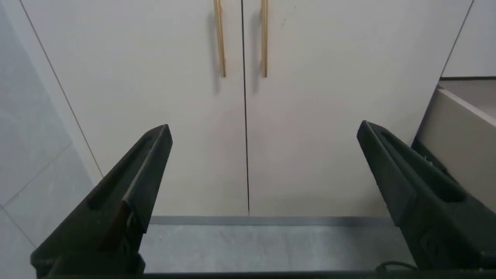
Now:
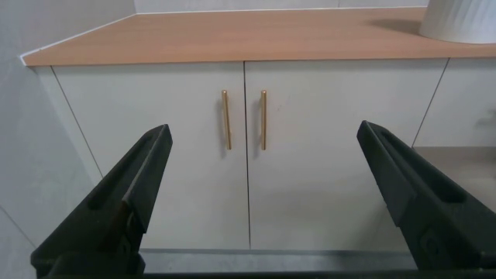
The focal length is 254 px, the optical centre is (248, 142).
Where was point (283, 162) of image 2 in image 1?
[287, 99]
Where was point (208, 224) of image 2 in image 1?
[200, 184]
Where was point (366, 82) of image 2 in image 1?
out of view
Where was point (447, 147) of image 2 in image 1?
[480, 79]
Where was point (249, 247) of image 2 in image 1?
[248, 214]
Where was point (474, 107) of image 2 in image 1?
out of view
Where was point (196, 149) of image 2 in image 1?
[185, 82]
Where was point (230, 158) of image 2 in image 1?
[225, 94]
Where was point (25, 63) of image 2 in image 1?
out of view
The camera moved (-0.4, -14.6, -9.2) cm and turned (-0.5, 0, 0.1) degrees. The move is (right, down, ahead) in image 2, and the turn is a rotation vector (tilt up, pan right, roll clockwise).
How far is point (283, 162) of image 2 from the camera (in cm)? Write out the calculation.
Same point in image 1: (287, 99)
Lens distortion: small
With the camera's turn undone = (287, 99) rotated by (0.5, 0, -0.1) degrees = (287, 97)
Shift in y = 97 - 162 = -65 px
Pixels from centre = 97 - 142 = -45 px
Depth = (focal length * move down - pixels from centre * move ahead) / shift = (254 * (-14.6) - (-45) * (-9.2)) / (-65) = (-3708.4 - 414) / (-65) = -4122.4 / (-65) = 63.4 cm
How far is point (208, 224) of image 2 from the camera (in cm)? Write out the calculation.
Same point in image 1: (200, 184)
Lens distortion: small
With the camera's turn undone = (200, 184) rotated by (0.5, 0, -0.1) degrees = (200, 182)
Shift in y = 182 - 224 = -42 px
Pixels from centre = 182 - 142 = 40 px
Depth = (focal length * move down - pixels from centre * move ahead) / shift = (254 * (-14.6) - 40 * (-9.2)) / (-42) = (-3708.4 - (-368)) / (-42) = -3340.4 / (-42) = 79.5 cm
